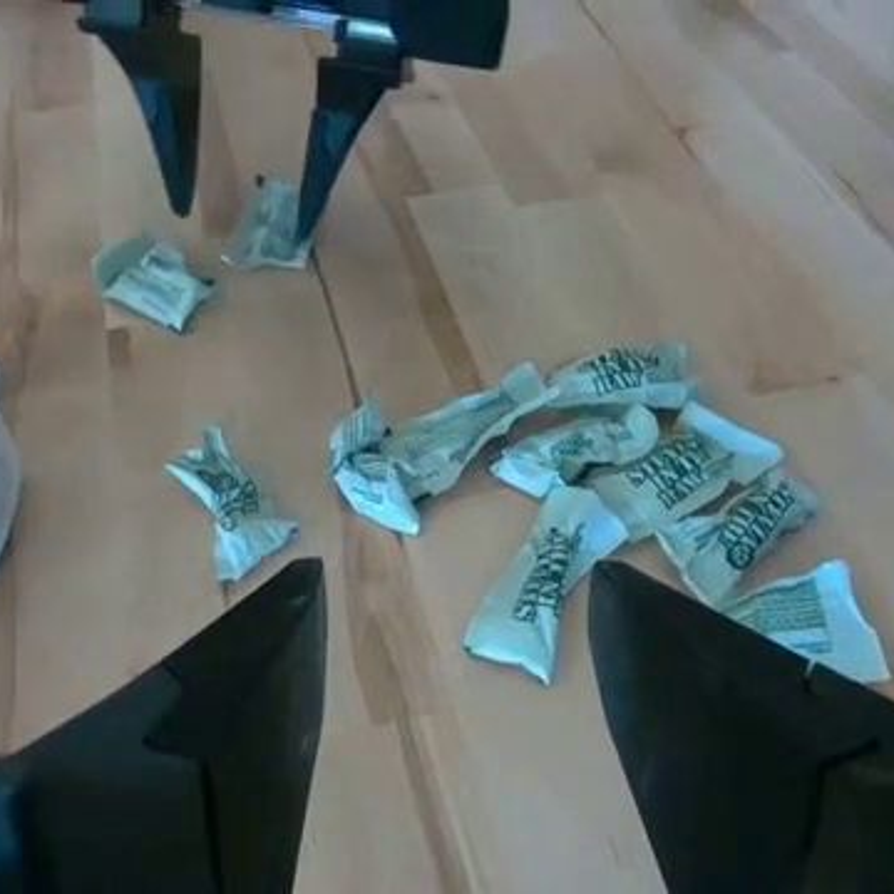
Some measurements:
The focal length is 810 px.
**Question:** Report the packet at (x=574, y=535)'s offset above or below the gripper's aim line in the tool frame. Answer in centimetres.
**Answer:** down: 4.7 centimetres

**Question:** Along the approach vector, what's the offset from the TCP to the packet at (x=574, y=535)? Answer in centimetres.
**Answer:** 11.8 centimetres

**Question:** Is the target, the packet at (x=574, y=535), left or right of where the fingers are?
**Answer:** right

